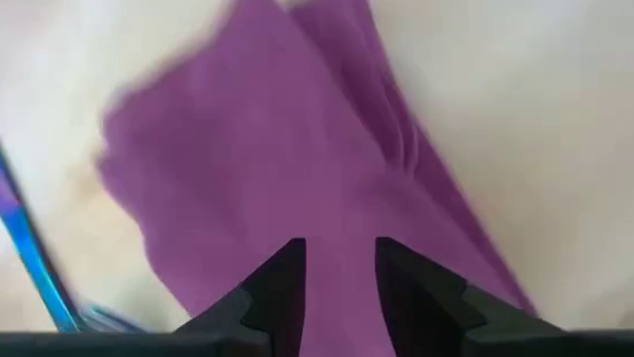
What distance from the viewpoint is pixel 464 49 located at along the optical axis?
126 millimetres

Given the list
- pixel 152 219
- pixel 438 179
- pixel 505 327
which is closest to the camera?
pixel 505 327

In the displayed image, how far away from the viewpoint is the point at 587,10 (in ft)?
0.39

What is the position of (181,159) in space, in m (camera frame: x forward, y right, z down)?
(0.149, -0.055, -0.008)

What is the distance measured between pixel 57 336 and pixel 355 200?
0.370ft

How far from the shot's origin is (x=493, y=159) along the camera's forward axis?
0.13 meters

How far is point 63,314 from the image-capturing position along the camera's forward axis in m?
0.17

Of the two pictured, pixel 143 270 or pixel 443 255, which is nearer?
pixel 443 255

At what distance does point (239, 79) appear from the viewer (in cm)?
14.0

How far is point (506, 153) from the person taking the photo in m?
0.13

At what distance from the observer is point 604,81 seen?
0.12 m

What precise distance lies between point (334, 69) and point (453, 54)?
4.0 cm

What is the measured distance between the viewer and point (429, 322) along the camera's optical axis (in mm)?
70

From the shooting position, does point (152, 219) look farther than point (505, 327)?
Yes

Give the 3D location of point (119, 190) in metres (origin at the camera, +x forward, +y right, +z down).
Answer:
(0.157, -0.085, 0.005)

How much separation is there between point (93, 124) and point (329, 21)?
0.11 metres

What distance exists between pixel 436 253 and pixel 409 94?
0.06 m

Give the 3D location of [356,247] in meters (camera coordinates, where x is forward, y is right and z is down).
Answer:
(0.142, 0.015, 0.027)

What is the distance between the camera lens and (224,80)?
14.1cm

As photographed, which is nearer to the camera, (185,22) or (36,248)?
(185,22)

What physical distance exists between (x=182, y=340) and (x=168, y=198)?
0.426ft

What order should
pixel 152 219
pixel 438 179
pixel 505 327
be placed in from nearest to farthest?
pixel 505 327 → pixel 438 179 → pixel 152 219

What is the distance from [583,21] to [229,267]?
0.15 metres
